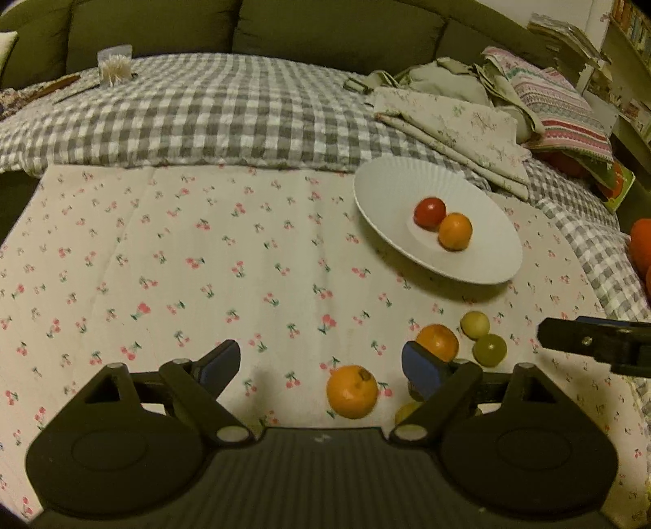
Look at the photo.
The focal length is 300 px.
(1) Let's figure out how wide the red fruit at [429, 212] is. Answer in cm.
Solution: Probably around 3.4 centimetres.
(2) I need to know which of the loose orange at [352, 392] and the grey checked blanket at [228, 118] is farther from the camera.
Solution: The grey checked blanket sits farther back.
